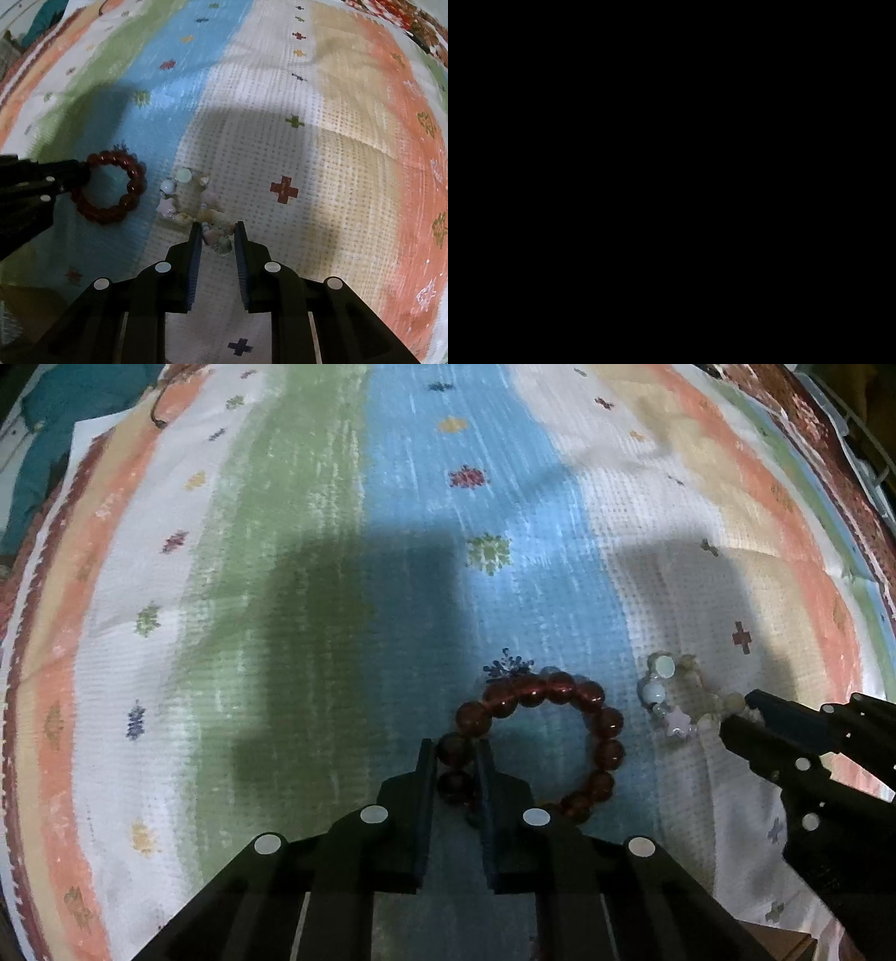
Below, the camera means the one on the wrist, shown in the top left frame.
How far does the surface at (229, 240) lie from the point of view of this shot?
Maybe 12.5 centimeters.
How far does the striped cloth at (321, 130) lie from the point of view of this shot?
Maybe 15.2 centimeters.
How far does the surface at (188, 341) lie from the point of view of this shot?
Maybe 10.7 centimeters.
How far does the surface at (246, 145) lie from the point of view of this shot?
Maybe 15.2 centimeters.
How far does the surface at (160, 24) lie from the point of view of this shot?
Maybe 23.7 centimeters.
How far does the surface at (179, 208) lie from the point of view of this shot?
Maybe 14.0 centimeters.
